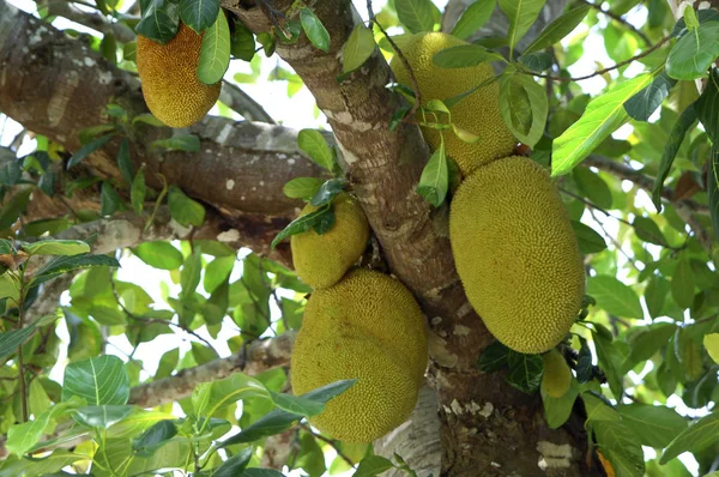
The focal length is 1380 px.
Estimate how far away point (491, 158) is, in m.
2.915
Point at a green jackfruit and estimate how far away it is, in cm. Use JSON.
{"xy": [517, 254], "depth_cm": 268.5}
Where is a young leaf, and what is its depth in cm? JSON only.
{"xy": [672, 151], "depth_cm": 229.8}
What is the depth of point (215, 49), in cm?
235.8
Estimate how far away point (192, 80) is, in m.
2.432
